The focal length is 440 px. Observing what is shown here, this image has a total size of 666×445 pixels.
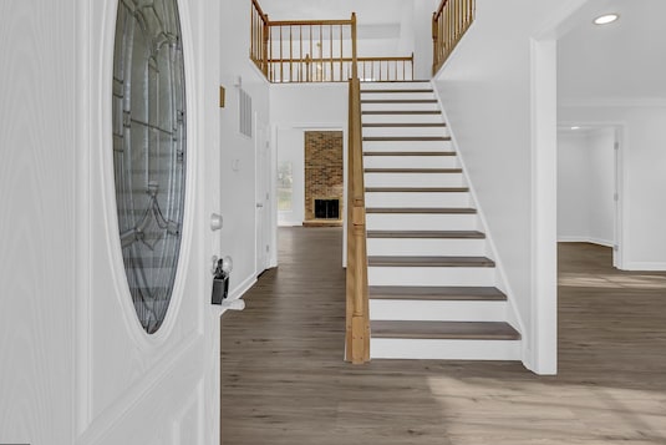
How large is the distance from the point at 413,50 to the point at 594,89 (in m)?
3.20

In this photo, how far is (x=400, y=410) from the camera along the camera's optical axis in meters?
2.30

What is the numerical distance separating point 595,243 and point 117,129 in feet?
33.7

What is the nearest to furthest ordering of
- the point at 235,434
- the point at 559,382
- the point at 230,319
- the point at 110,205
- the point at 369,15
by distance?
the point at 110,205 < the point at 235,434 < the point at 559,382 < the point at 230,319 < the point at 369,15

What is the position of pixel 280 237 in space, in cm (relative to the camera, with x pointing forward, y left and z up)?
(1031, 120, -34)

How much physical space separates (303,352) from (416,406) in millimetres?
997

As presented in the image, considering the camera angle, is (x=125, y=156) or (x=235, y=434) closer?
(x=125, y=156)

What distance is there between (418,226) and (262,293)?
185 centimetres

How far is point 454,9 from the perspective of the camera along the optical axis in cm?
519

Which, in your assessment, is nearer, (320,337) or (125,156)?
(125,156)

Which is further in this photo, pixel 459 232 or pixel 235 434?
pixel 459 232

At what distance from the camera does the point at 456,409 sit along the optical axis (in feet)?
7.58

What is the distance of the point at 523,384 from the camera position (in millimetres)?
2611

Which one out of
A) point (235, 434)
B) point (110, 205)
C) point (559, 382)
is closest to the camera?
point (110, 205)

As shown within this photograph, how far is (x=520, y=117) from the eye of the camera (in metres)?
2.91

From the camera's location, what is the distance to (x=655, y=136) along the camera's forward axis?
620 centimetres

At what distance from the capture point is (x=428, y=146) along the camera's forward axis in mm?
4949

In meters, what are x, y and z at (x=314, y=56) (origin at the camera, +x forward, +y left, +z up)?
(11.76, 0.49, 4.44)

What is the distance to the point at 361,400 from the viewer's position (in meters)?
2.41

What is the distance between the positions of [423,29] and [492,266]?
5.35 metres

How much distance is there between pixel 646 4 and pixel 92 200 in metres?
3.60

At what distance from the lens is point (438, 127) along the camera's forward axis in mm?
5228

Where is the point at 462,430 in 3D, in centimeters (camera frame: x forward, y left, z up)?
(212, -61, -98)
